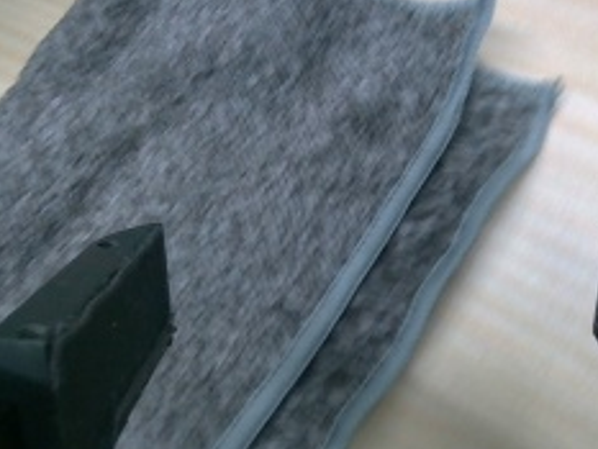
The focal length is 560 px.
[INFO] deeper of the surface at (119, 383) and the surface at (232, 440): The surface at (232, 440).
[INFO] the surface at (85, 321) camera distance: 6.9 cm.
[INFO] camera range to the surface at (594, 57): 15.2 cm.
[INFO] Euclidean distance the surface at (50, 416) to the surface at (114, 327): 1.5 cm.
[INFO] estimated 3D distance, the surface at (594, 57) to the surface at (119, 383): 14.8 cm.
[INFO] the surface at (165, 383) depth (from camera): 13.5 cm.
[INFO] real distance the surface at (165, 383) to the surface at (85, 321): 7.0 cm.
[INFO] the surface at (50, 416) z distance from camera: 6.5 cm.
